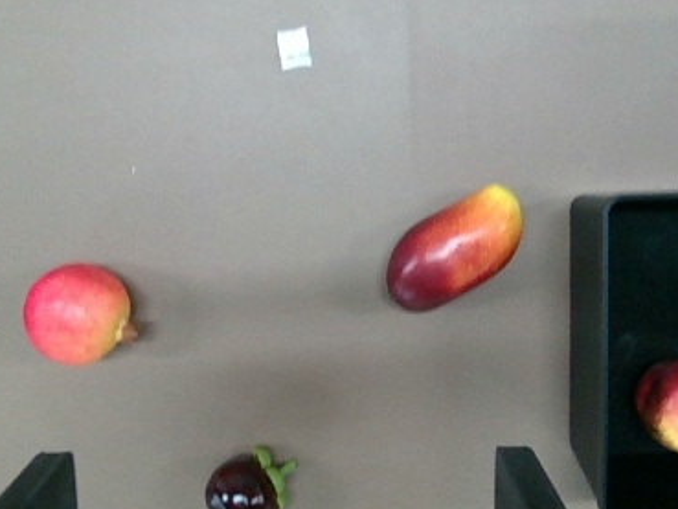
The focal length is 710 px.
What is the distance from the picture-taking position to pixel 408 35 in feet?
1.816

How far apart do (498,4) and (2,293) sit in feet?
1.534

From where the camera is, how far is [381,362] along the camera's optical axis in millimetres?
602

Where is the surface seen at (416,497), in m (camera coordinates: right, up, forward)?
(0.065, -0.205, 0.623)

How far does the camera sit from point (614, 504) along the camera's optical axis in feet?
1.816

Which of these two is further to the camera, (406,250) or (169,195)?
(169,195)

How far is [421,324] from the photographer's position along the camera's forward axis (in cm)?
59.6

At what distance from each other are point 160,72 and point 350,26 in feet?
0.510

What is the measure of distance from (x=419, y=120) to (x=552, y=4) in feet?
0.454

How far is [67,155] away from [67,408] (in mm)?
214

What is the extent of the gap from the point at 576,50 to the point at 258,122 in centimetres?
26.0

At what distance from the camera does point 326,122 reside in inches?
22.26

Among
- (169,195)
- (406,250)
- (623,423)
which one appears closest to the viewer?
(406,250)

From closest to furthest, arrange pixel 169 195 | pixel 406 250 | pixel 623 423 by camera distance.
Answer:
pixel 406 250 < pixel 169 195 < pixel 623 423

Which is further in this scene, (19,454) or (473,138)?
(19,454)

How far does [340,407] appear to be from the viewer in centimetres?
60.8

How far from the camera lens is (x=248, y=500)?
556mm

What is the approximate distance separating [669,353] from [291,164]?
1.160 ft

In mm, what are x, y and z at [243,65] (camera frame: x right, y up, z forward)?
(-76, 151, 557)

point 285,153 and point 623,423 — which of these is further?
point 623,423

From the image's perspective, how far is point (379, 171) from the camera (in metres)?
0.573

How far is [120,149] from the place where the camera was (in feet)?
1.868

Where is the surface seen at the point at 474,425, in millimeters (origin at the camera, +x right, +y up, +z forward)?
(114, -143, 612)
